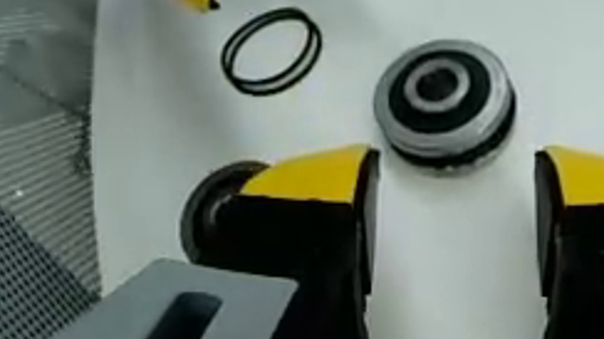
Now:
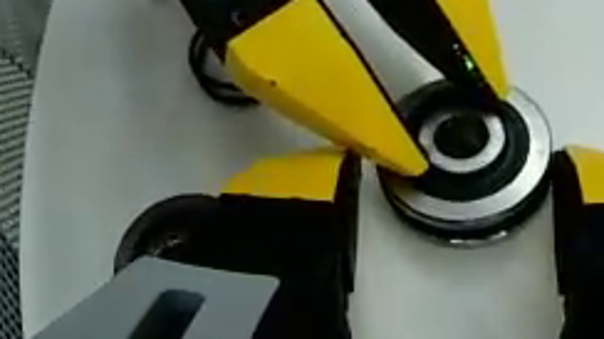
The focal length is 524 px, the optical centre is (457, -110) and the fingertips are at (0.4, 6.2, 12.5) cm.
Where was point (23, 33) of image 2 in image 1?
[70, 78]
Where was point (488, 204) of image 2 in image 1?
[459, 134]
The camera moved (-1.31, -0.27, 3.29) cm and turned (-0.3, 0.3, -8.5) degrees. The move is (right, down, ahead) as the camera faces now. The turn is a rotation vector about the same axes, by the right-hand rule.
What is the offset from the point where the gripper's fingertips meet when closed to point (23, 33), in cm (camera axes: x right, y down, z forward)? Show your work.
Match in image 1: (70, 78)
Lens distortion: too large to triangulate
Depth ≈ 21.4 cm
Right of the camera ≈ -24.7 cm
Down from the camera ≈ 8.2 cm
Offset = (right, down, depth) − fingertips = (-24.7, 8.2, 21.4) − (0.4, 6.2, 12.5) = (-25.1, 2.0, 8.9) cm
Is that point where the fingertips would close? no
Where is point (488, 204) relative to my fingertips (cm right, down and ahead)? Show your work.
Match in image 1: (459, 134)
Lens distortion: too large to triangulate
Depth ≈ 9.8 cm
Right of the camera ≈ 0.7 cm
Down from the camera ≈ 6.8 cm
Offset = (right, down, depth) − fingertips = (0.7, 6.8, 9.8) − (0.4, 6.2, 12.5) = (0.3, 0.6, -2.7) cm
Is that point where the fingertips would close? maybe
